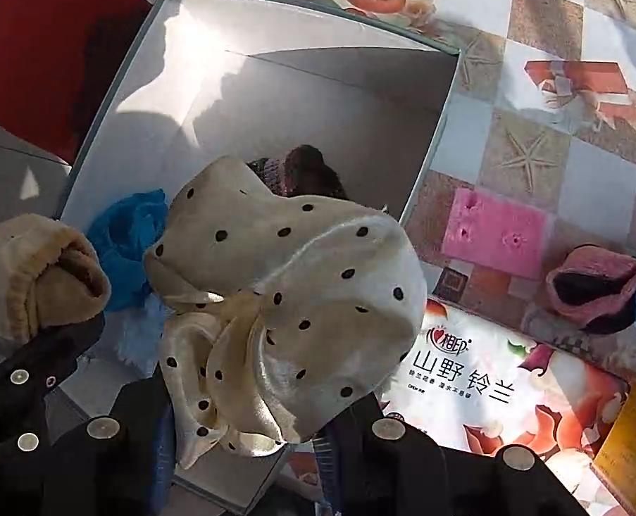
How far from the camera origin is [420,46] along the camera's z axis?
221 mm

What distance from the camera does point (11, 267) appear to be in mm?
129

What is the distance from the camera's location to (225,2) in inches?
9.86

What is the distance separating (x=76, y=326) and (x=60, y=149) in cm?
66.9

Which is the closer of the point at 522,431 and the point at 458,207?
the point at 522,431

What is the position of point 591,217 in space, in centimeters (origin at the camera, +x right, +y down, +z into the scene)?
(20.7, -2.7, 27.9)

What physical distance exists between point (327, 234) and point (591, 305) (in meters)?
0.226

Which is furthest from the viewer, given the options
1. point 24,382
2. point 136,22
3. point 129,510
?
point 136,22

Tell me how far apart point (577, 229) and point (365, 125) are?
0.588 feet

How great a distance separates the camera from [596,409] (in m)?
0.214

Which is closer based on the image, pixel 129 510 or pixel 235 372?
pixel 129 510

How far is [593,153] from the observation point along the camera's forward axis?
0.280 m

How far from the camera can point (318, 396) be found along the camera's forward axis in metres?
0.085

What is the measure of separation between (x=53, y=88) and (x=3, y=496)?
2.422 ft

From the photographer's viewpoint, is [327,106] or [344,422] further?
[327,106]

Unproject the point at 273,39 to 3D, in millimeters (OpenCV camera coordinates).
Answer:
(-28, -160, 290)

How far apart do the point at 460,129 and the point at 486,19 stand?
0.340 feet

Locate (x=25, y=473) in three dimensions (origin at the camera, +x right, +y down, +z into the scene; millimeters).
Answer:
(-53, 42, 61)

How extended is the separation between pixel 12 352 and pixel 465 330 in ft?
0.733

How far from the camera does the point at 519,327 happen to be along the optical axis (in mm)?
289

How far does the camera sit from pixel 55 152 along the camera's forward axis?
65.4 centimetres

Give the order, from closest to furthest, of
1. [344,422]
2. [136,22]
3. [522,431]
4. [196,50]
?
[344,422] < [522,431] < [196,50] < [136,22]

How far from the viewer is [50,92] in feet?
1.941
